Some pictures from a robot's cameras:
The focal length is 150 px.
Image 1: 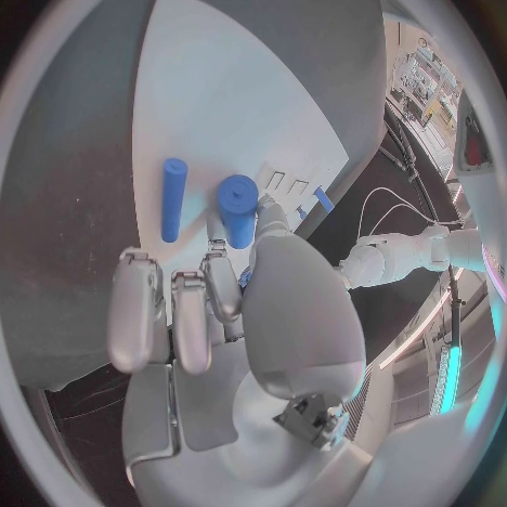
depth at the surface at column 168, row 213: 83 millimeters
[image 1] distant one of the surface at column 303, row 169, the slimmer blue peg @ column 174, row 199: The surface at column 303, row 169
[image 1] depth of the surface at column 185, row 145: 73 millimeters
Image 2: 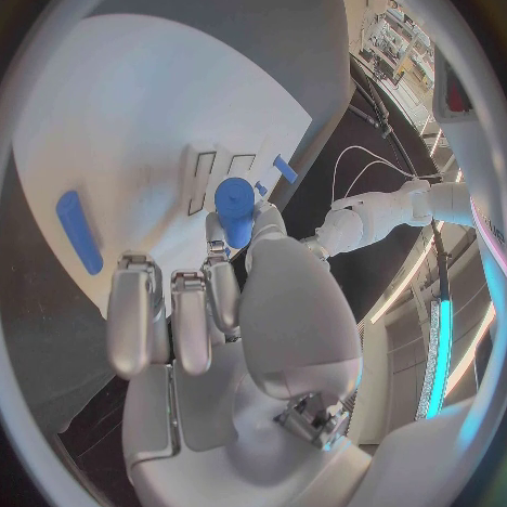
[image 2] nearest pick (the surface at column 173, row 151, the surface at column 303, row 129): The surface at column 173, row 151
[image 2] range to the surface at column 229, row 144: 128 millimeters
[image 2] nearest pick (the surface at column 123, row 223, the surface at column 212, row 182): The surface at column 123, row 223
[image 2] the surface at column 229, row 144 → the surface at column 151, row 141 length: 79 millimeters
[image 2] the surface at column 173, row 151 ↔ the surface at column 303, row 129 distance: 266 millimeters
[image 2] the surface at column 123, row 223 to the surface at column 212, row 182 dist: 82 millimeters
